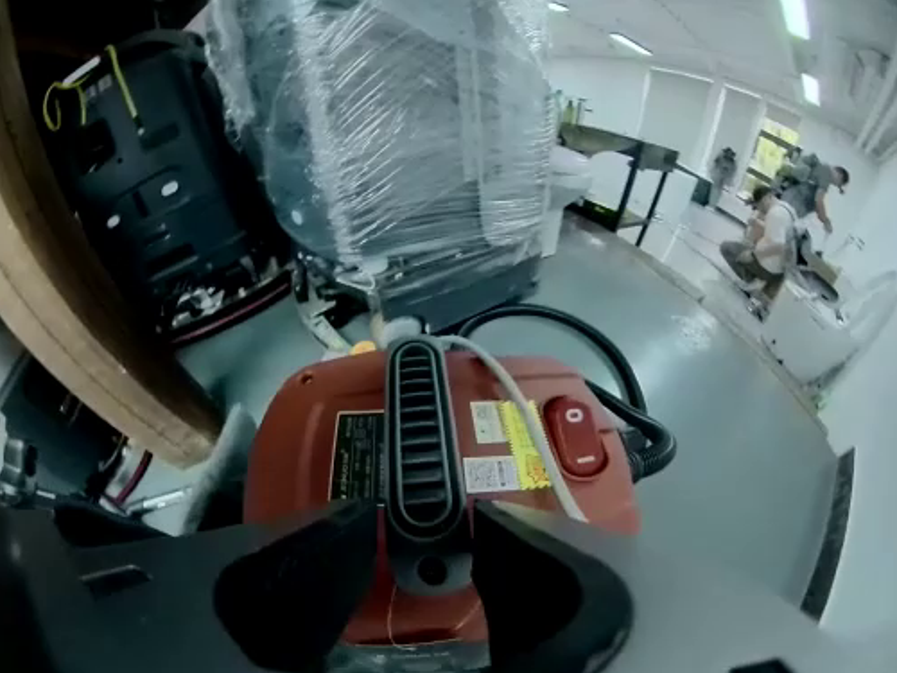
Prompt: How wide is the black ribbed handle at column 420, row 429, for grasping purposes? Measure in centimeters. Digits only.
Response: 3.0

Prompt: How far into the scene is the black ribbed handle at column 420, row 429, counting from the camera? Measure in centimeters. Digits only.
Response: 11.7

